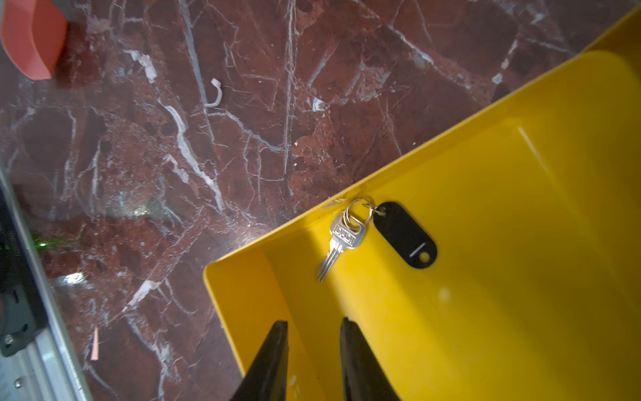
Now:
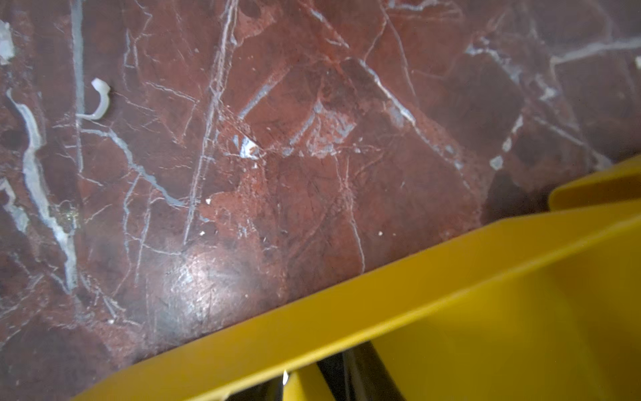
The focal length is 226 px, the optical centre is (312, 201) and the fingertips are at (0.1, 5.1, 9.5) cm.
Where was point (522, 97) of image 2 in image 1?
[516, 25]
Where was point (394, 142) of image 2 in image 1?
[419, 79]
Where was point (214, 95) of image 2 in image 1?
[289, 73]
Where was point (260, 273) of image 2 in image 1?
[336, 182]
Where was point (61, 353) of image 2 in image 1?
[223, 247]
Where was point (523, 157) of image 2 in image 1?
[518, 70]
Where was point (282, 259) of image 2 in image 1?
[349, 171]
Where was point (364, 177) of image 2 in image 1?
[399, 108]
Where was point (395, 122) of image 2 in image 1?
[418, 65]
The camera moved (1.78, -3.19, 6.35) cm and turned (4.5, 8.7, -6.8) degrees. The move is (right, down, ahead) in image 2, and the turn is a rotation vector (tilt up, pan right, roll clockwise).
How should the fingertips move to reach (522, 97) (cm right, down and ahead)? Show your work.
In image 1: (516, 25)
Lens distortion: small
With the camera's turn undone = (516, 25) rotated by (-4.5, -8.7, 6.8) degrees = (468, 88)
Shift in x = 468 − 522 = -54 px
Pixels from centre = 468 − 312 = 156 px
Depth = (focal length × move right − pixels from centre × move ahead) ÷ shift = (226 × 1.78 − 156 × 6.35) ÷ (-54) = (402.28 − 990.6) ÷ (-54) = -588.32 ÷ (-54) = 10.9 cm
Right of the camera ≈ 10.2 cm
Down from the camera ≈ -4.7 cm
From the fingertips = (right, down, depth) − fingertips = (10.2, -4.7, 10.9) − (0.1, 5.1, 9.5) = (10.1, -9.8, 1.4) cm
Is that point where the fingertips would close? no
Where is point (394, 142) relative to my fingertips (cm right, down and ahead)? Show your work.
In image 1: (419, 79)
Lens distortion: small, but non-square pixels can throw off triangulation
Estimated depth ≈ 11.1 cm
Right of the camera ≈ 4.0 cm
Down from the camera ≈ -2.7 cm
From the fingertips = (right, down, depth) − fingertips = (4.0, -2.7, 11.1) − (0.1, 5.1, 9.5) = (3.9, -7.8, 1.6) cm
Is that point where the fingertips would close? no
